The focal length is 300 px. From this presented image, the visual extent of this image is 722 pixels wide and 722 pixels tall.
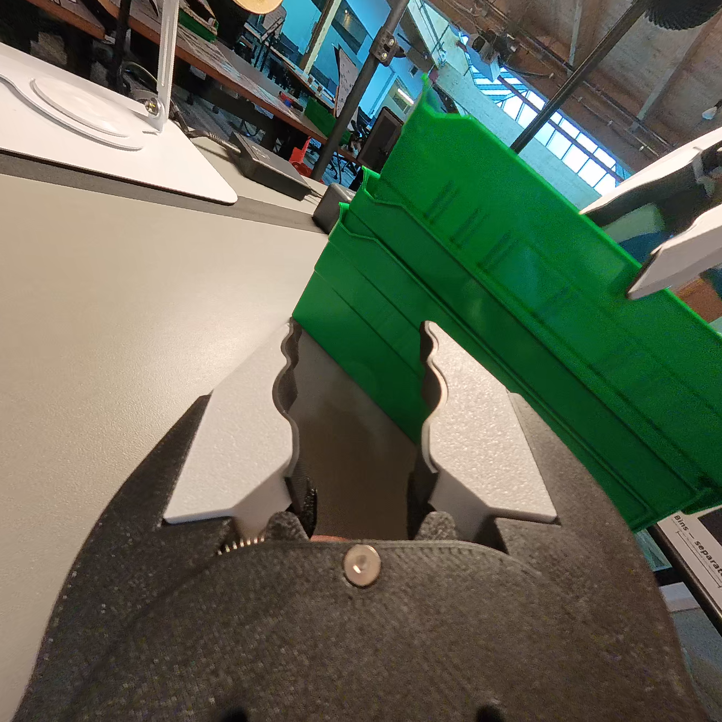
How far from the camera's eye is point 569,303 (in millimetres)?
173

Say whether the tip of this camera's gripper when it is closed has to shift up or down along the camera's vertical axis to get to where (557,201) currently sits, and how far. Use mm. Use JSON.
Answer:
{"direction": "up", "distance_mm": 68}

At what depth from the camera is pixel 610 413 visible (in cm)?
18.1

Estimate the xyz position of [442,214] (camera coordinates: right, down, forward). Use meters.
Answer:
(0.050, -0.089, 0.184)

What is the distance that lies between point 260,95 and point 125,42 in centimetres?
63.7

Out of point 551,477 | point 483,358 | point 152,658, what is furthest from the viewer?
point 483,358

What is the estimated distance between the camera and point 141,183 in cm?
25.7

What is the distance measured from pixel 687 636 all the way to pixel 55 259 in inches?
130.21

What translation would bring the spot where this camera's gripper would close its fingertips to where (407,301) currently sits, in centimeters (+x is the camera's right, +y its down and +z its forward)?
(3.2, -2.6, 6.1)

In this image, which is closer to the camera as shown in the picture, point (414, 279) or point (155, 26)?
point (414, 279)

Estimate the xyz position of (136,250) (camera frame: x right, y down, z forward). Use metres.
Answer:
(-0.152, -0.075, 0.205)

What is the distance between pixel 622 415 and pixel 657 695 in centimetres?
17.9

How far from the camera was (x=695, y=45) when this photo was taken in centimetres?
293.7

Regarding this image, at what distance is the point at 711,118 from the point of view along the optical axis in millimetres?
3553

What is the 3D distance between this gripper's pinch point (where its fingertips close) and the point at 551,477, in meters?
0.103

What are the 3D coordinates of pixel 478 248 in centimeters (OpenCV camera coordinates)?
(7.1, -6.8, 18.3)

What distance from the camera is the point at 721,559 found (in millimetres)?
563

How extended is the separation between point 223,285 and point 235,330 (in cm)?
4.8

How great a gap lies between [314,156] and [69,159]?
5569 millimetres

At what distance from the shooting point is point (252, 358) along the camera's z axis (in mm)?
108

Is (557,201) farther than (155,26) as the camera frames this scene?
No

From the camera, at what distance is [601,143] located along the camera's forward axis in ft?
15.589

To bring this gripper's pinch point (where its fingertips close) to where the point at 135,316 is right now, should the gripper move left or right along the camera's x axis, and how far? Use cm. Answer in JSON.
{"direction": "left", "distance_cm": 12.9}

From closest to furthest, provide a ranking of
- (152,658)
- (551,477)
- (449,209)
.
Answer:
(152,658) → (551,477) → (449,209)

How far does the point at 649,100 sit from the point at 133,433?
19.807ft

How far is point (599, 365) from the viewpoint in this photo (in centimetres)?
17.7

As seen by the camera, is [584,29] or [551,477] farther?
[584,29]
